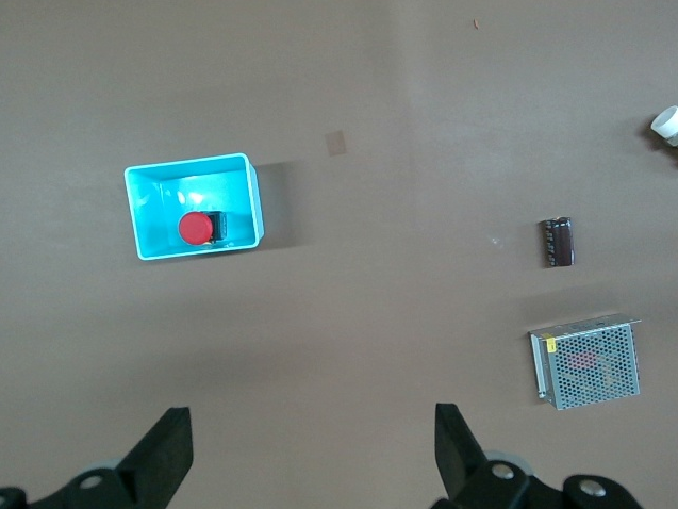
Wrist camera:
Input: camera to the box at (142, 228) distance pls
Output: around 49.0 cm
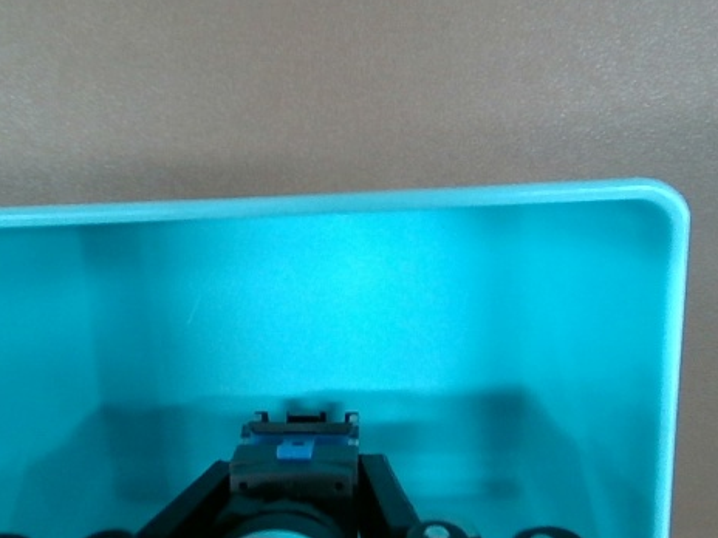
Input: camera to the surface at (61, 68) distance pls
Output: around 15.8 cm
